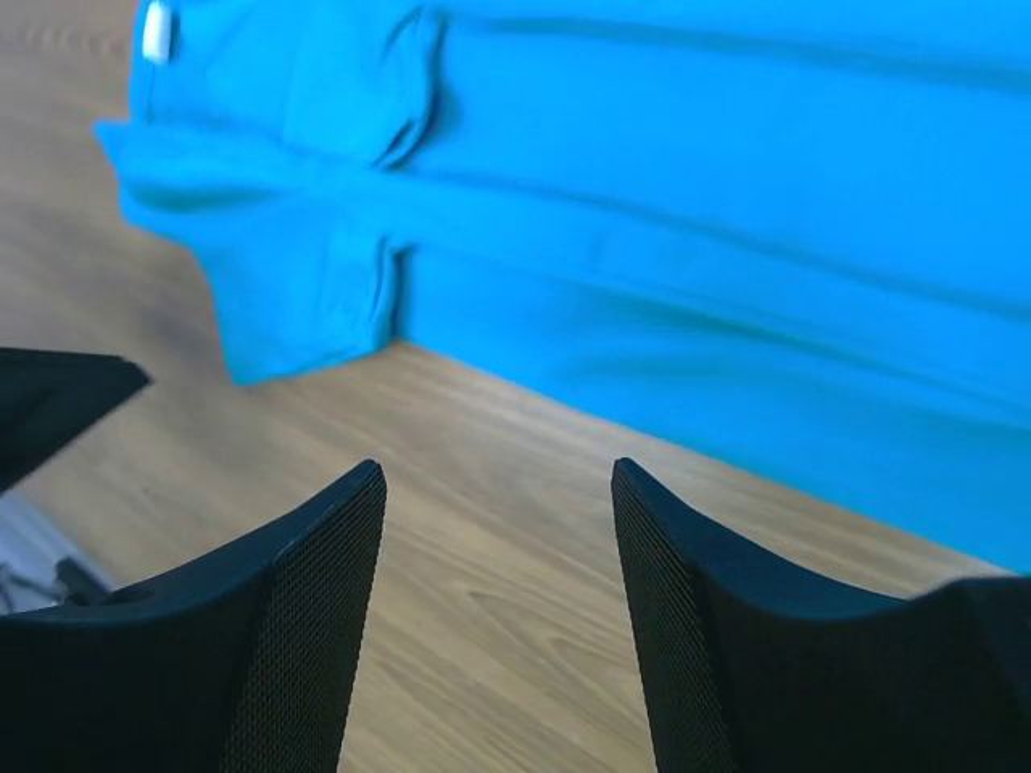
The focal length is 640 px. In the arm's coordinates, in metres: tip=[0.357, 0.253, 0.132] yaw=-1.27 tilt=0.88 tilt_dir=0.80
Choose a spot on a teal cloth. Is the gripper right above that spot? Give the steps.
Teal cloth: pixel (728, 226)
Where the gripper would land: (649, 408)
Offset right in the picture ≈ 0.027 m
Offset up in the picture ≈ 0.065 m
Picture right, in the arm's axes = (cos(yaw), sin(yaw)) = (cos(-1.27), sin(-1.27)) = (0.296, -0.955)
Picture up, in the arm's axes = (-sin(yaw), cos(yaw)) = (0.955, 0.296)
Move = offset right × picture right + offset up × picture up = 0.027 × (0.296, -0.955) + 0.065 × (0.955, 0.296) = (0.070, -0.007) m
New position = tip + move = (0.357, 0.253) + (0.070, -0.007) = (0.427, 0.246) m
Distance to move = √(0.070² + (-0.007)²) = 0.070 m
Lined up (within 0.02 m)? 0.070 ≥ 0.02, so no
